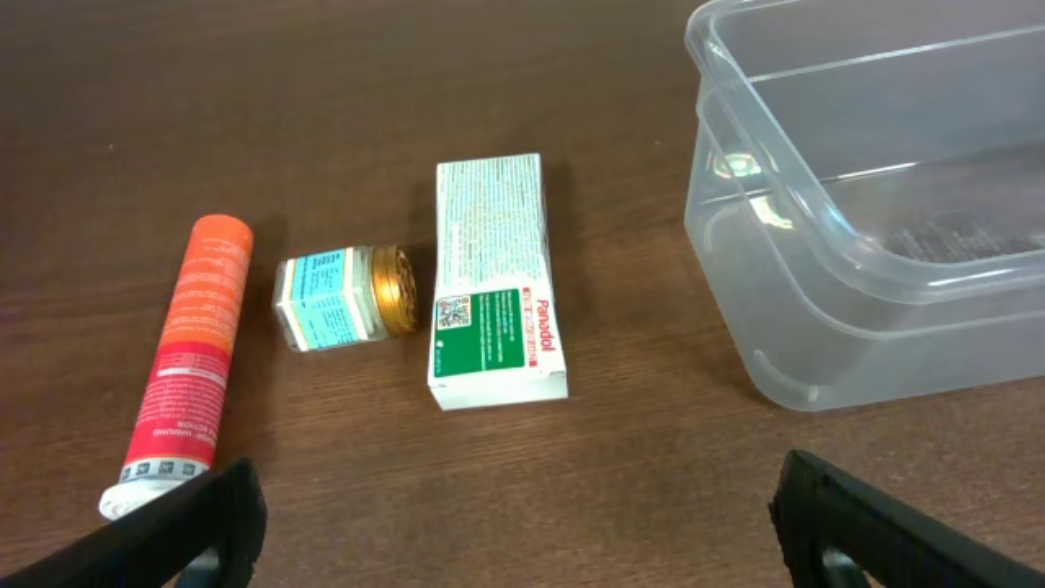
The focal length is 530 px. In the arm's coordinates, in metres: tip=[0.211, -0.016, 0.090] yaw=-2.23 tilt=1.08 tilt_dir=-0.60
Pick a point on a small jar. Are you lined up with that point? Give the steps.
Small jar: at (346, 291)
Where the gripper would land if lowered straight down: (549, 572)
Offset right in the picture ≈ -0.078 m
Offset up in the picture ≈ 0.095 m
Picture right, in the arm's axes = (cos(yaw), sin(yaw)) = (cos(-2.23), sin(-2.23)) = (-0.612, -0.790)
Picture up, in the arm's axes = (-sin(yaw), cos(yaw)) = (0.790, -0.612)
Move = offset right · picture right + offset up · picture up = -0.078 · (-0.612, -0.790) + 0.095 · (0.790, -0.612) = (0.123, 0.003) m
New position = tip + move = (0.211, -0.016) + (0.123, 0.003) = (0.334, -0.013) m
Distance to move = √(0.123² + 0.003²) = 0.123 m
Lined up (within 0.02 m)? 0.123 ≥ 0.02, so no
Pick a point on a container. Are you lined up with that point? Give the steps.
Container: at (866, 204)
Where the gripper would land if lowered straight down: (549, 572)
Offset right in the picture ≈ 0.157 m
Offset up in the picture ≈ 0.160 m
Picture right, in the arm's axes = (cos(yaw), sin(yaw)) = (cos(-2.23), sin(-2.23)) = (-0.612, -0.790)
Picture up, in the arm's axes = (-sin(yaw), cos(yaw)) = (0.790, -0.612)
Move = offset right · picture right + offset up · picture up = 0.157 · (-0.612, -0.790) + 0.160 · (0.790, -0.612) = (0.030, -0.222) m
New position = tip + move = (0.211, -0.016) + (0.030, -0.222) = (0.241, -0.238) m
Distance to move = √(0.030² + (-0.222)²) = 0.224 m
Lined up (within 0.02 m)? 0.224 ≥ 0.02, so no
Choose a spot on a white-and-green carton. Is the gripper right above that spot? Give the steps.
White-and-green carton: at (495, 356)
Where the gripper would land if lowered straight down: (549, 572)
Offset right in the picture ≈ -0.018 m
Offset up in the picture ≈ 0.069 m
Picture right, in the arm's axes = (cos(yaw), sin(yaw)) = (cos(-2.23), sin(-2.23)) = (-0.612, -0.790)
Picture up, in the arm's axes = (-sin(yaw), cos(yaw)) = (0.790, -0.612)
Move = offset right · picture right + offset up · picture up = -0.018 · (-0.612, -0.790) + 0.069 · (0.790, -0.612) = (0.066, -0.028) m
New position = tip + move = (0.211, -0.016) + (0.066, -0.028) = (0.277, -0.044) m
Distance to move = √(0.066² + (-0.028)²) = 0.072 m
Lined up (within 0.02 m)? 0.072 ≥ 0.02, so no
